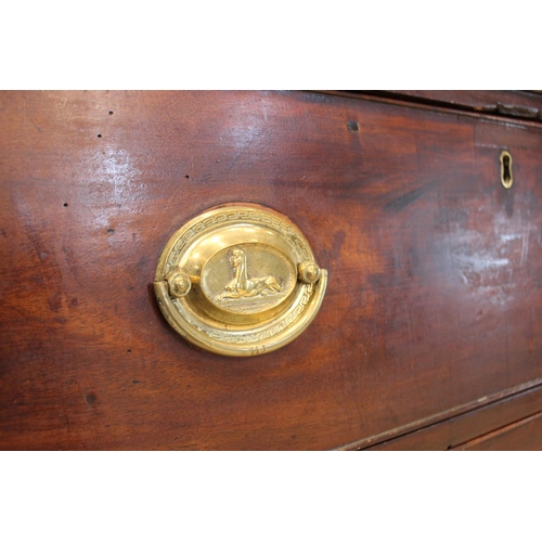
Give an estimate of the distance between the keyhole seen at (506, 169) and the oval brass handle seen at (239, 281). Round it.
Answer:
0.20 m.
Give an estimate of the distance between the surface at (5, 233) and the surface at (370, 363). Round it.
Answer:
0.20 m.
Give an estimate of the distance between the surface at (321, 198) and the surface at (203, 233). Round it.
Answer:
0.07 m.
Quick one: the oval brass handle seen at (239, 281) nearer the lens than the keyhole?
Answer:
Yep.
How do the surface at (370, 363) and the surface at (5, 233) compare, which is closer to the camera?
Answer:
The surface at (5, 233).
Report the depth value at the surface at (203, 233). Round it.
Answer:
0.36 m.
